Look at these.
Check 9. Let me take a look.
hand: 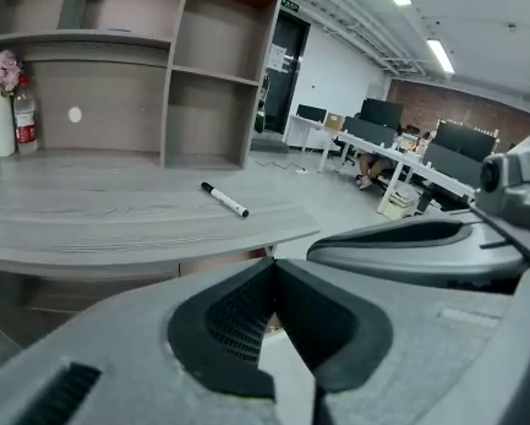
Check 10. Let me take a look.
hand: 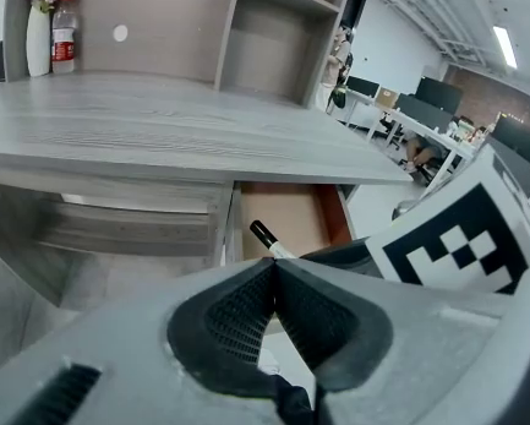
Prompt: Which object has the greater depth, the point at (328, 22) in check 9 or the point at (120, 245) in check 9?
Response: point at (328, 22) in check 9

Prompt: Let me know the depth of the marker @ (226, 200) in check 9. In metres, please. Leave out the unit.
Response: 0.40

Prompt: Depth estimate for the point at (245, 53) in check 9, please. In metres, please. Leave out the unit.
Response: 0.46

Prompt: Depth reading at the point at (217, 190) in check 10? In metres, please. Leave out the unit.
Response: 0.23

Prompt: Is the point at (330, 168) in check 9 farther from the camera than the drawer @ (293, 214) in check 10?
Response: Yes

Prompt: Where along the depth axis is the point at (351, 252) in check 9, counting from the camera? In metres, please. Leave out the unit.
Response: 0.09

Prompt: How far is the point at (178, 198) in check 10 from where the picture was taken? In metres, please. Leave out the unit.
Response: 0.23

